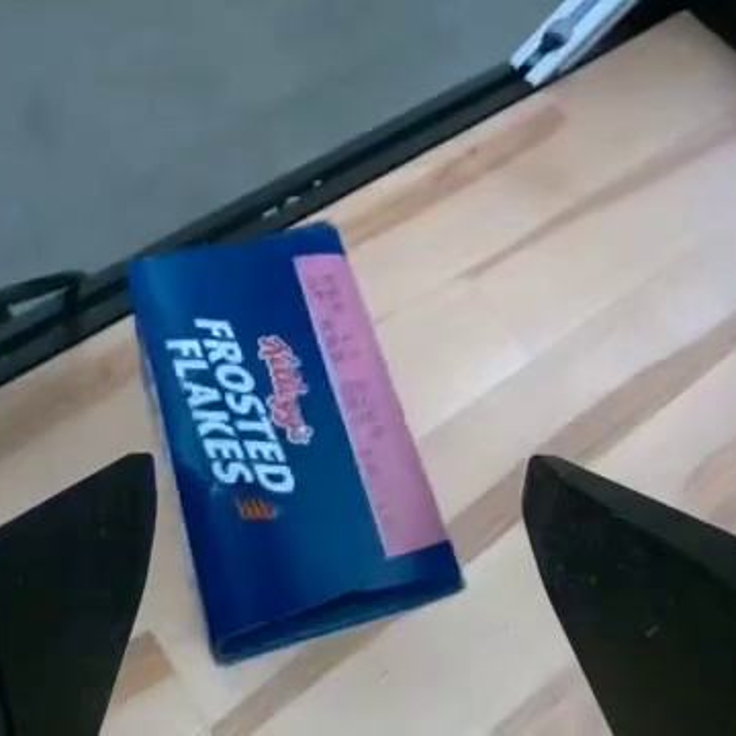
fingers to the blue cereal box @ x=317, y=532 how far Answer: 1.2 centimeters.
